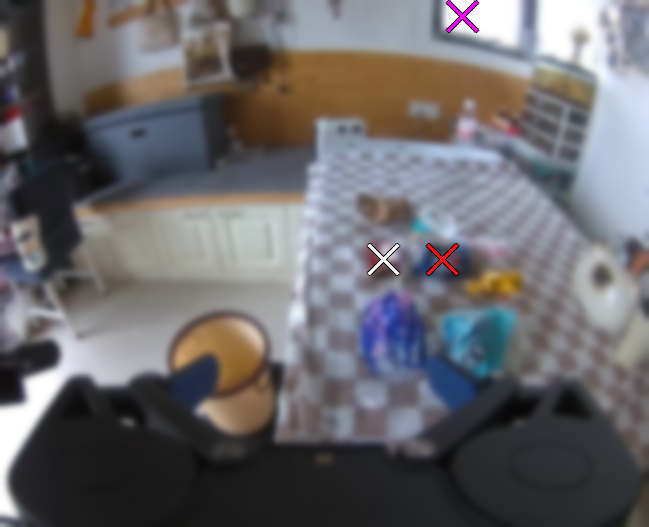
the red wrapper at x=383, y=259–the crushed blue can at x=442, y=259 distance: 0.10 m.
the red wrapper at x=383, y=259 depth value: 0.51 m.
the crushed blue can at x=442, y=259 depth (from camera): 0.52 m.
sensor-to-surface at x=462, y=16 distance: 1.29 m.
